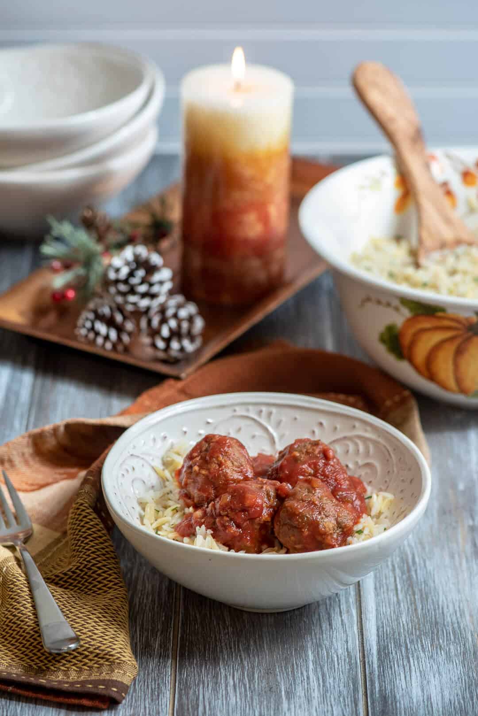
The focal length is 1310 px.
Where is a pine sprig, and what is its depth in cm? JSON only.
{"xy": [74, 254], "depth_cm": 88.3}
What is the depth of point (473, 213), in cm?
88.2
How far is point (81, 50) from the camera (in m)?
1.034
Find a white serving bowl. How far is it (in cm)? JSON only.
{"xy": [265, 435], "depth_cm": 70.9}
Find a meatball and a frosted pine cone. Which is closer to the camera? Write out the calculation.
Meatball: at (240, 515), depth ≈ 61.7 cm
Frosted pine cone: at (137, 278), depth ≈ 84.0 cm
Depths: 61.7 < 84.0
Closer: meatball
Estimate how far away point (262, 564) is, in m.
0.585
